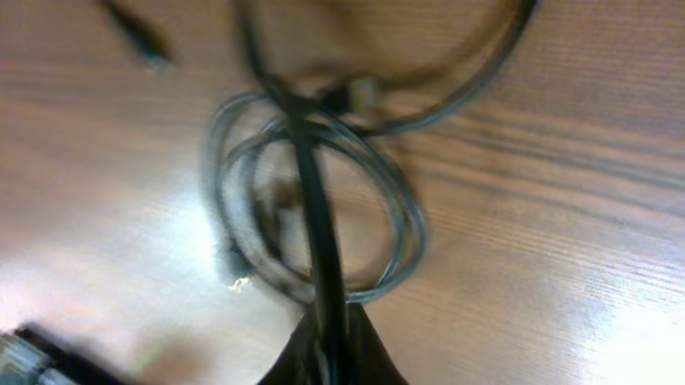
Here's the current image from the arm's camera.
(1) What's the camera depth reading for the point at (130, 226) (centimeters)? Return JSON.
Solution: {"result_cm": 29.1}
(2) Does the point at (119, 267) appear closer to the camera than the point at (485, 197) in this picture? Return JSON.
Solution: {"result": false}
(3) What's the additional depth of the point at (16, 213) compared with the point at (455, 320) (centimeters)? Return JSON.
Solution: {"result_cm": 18.8}
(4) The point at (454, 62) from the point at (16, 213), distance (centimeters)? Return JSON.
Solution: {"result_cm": 46.8}
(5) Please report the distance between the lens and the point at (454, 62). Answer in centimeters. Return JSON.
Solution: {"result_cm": 15.0}
